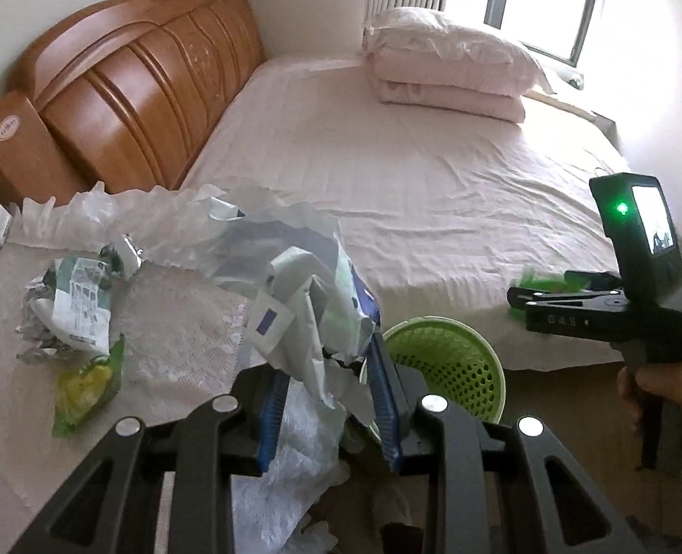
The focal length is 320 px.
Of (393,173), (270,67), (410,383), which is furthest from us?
(270,67)

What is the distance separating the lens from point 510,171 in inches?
35.18

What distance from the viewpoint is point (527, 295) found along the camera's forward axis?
230 mm

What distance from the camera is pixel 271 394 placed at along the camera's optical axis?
8.6 cm

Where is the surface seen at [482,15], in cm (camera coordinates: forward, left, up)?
(154.4, -102.9, 182.2)

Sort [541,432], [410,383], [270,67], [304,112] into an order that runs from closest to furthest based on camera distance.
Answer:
[541,432] < [410,383] < [304,112] < [270,67]

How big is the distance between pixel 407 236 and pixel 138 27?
0.889 metres

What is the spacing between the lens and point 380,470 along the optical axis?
84.3 cm

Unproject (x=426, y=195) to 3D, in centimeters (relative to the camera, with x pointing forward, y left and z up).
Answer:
(79.9, -22.3, 21.1)

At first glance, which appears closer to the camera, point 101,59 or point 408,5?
point 101,59

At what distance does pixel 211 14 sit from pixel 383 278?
1.125 m

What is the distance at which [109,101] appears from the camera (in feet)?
1.562

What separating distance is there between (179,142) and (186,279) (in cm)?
68.4

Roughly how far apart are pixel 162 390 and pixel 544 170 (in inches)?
47.29

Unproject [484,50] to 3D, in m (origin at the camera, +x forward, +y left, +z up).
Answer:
(0.853, -0.521, 0.798)

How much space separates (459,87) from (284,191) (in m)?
0.792

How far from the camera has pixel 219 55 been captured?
894 millimetres

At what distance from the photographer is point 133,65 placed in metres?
0.528

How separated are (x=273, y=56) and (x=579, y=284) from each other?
1.737 m

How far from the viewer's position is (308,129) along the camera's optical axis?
95.0 cm

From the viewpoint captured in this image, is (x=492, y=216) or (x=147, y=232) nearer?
(x=147, y=232)

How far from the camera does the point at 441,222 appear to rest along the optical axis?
745 millimetres

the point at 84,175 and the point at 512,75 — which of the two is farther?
the point at 512,75
